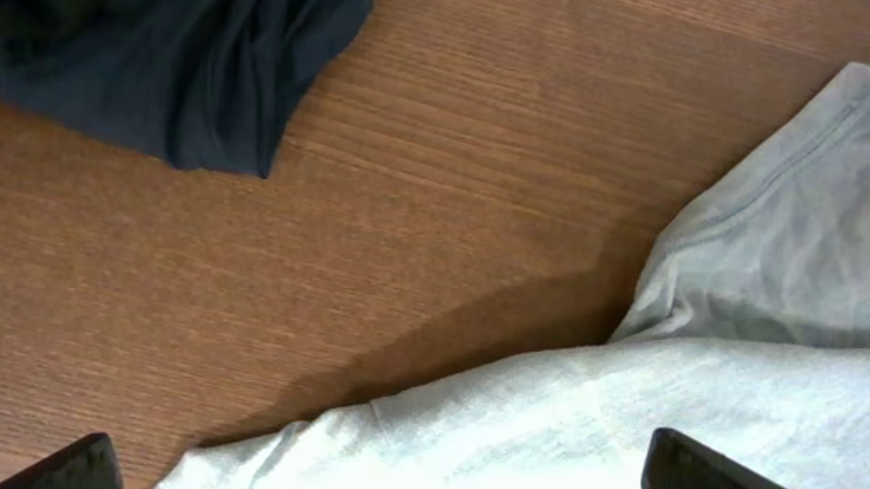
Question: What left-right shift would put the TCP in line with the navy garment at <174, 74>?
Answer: Roughly 7.6 cm left.

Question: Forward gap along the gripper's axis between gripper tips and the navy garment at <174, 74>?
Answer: 13.8 cm forward.

